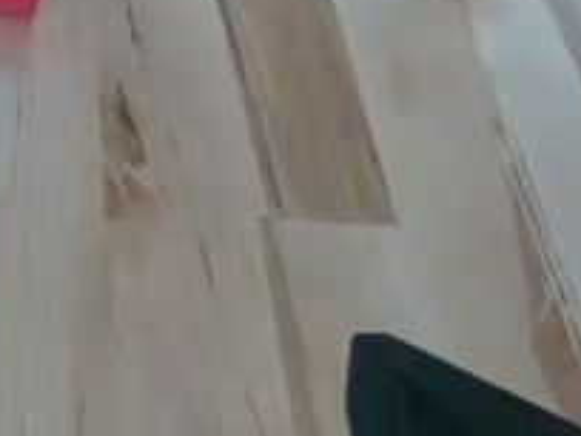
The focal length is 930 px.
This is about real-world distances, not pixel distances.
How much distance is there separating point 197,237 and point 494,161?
109mm

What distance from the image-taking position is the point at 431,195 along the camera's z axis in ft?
0.99

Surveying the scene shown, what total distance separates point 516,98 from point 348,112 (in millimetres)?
65

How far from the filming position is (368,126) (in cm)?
31.0

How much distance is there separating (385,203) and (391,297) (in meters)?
0.03

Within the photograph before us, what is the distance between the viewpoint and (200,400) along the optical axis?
23.1 centimetres

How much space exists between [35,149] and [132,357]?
0.229 ft

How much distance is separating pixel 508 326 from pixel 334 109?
3.35 inches

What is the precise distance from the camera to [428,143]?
1.028 feet

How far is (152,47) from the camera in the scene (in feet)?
0.98

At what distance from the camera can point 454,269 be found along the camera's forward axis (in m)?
0.29

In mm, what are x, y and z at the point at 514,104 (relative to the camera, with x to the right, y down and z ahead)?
(73, -39, 340)

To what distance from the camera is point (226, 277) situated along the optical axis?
0.26m

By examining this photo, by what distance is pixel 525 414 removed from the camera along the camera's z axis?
88 millimetres

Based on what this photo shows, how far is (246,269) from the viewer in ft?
0.85

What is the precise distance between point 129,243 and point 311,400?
2.48 inches

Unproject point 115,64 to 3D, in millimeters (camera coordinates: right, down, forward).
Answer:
(-55, -49, 288)

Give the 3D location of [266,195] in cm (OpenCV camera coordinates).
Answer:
(-0.8, -0.7, 27.8)
